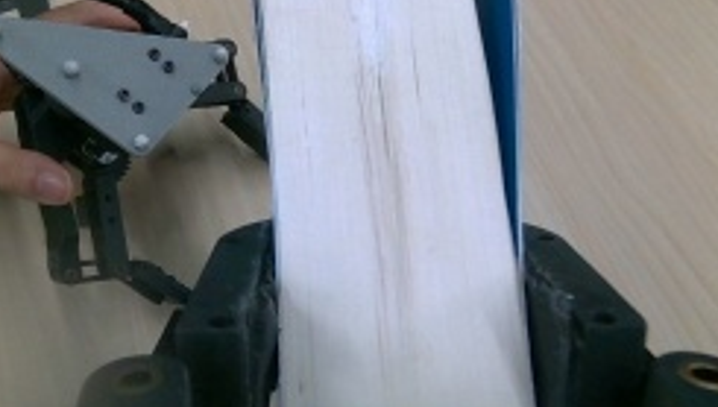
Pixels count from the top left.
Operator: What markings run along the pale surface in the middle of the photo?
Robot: Thin brownish lengthwise streaks
Operator: Is the book seen at (391, 267) nearer than 20 centimeters to the camera or not? Yes or no?
Robot: Yes
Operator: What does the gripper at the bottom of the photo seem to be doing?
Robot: Gripping a thick, pale object with blue edges
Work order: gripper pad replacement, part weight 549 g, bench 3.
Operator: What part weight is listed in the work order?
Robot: 549 g
Operator: Which one is closer to the lens, the surface at (356, 139) or the surface at (21, 314), in this image?
Robot: surface at (356, 139)
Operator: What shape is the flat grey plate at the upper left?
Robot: The grey plate is roughly triangular.
